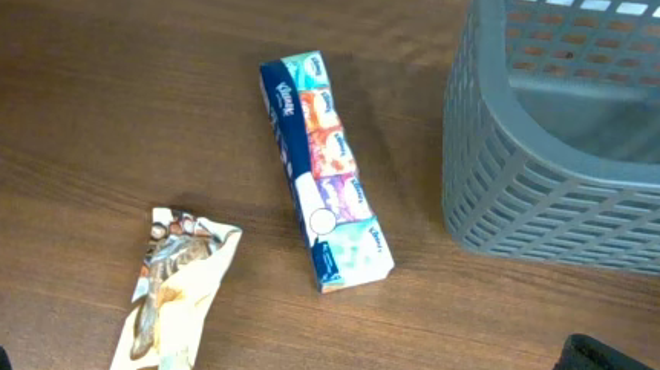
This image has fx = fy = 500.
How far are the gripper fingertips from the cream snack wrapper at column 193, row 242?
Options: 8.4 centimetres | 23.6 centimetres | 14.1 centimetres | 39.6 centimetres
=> 39.6 centimetres
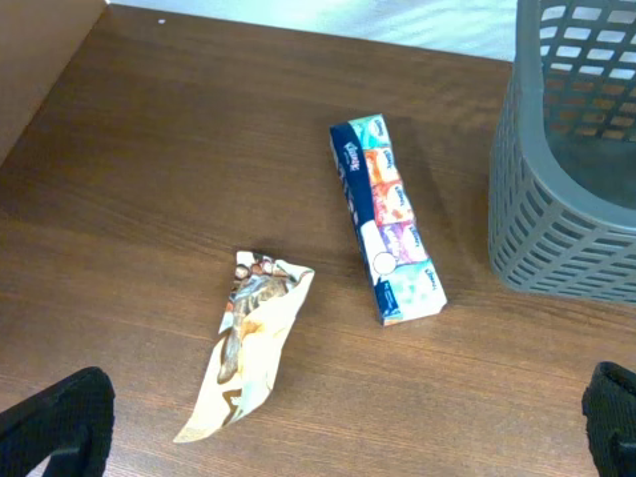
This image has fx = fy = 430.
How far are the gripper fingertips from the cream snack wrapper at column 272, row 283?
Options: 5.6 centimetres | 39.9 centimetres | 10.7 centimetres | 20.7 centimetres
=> 39.9 centimetres
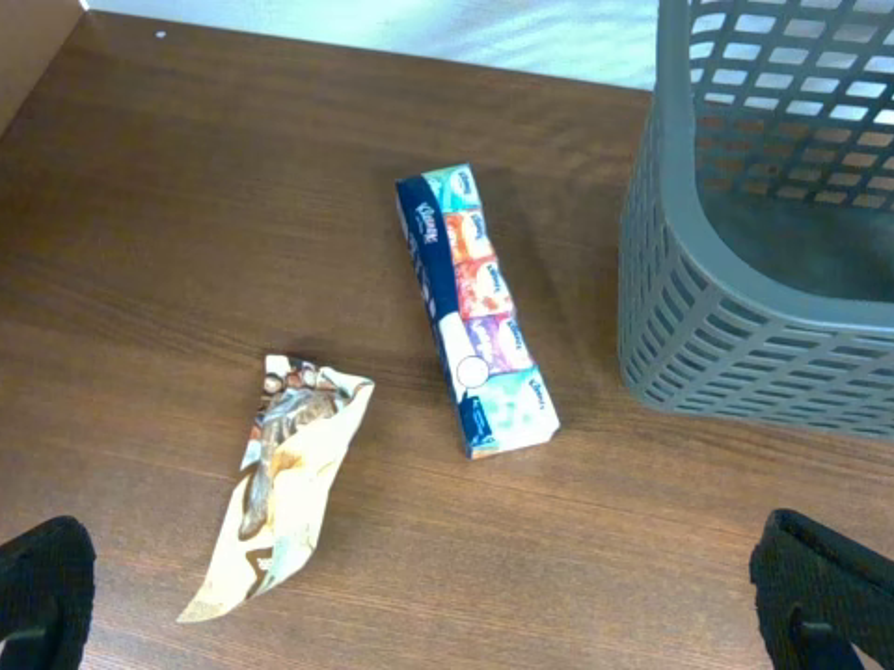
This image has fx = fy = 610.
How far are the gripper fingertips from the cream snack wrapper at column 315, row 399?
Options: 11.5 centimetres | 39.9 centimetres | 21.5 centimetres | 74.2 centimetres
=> 39.9 centimetres
